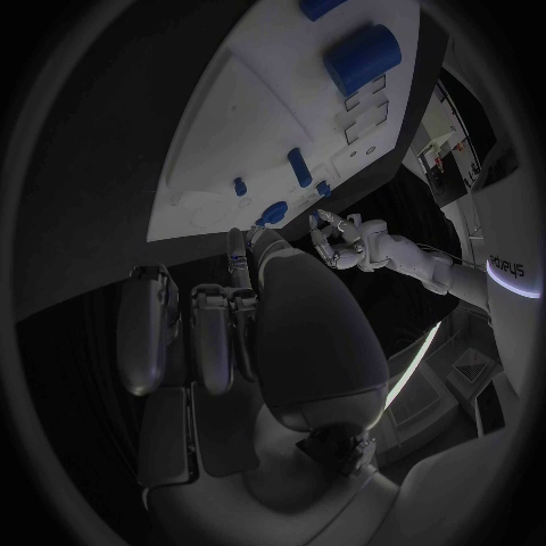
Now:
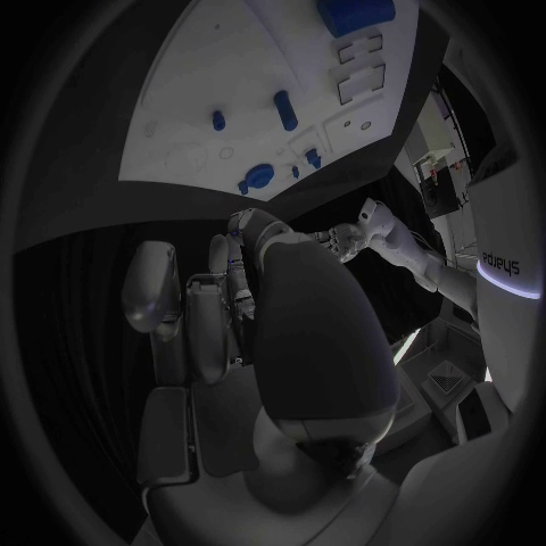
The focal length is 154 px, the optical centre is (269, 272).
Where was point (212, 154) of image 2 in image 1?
[232, 206]
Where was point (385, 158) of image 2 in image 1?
[390, 166]
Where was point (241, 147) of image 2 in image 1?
[258, 196]
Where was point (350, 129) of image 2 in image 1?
[356, 156]
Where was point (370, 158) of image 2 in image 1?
[376, 170]
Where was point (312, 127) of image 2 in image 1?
[321, 164]
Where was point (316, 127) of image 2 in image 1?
[325, 163]
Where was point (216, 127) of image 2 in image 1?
[239, 194]
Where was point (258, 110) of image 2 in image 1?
[273, 168]
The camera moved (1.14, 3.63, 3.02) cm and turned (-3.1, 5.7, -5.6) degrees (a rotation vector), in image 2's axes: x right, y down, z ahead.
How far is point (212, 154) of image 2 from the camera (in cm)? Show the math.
Same point in image 1: (232, 206)
Lens distortion: too large to triangulate
Estimated depth ≈ 19.3 cm
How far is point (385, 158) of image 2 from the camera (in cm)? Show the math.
Same point in image 1: (390, 166)
Lens distortion: too large to triangulate
Estimated depth ≈ 37.8 cm
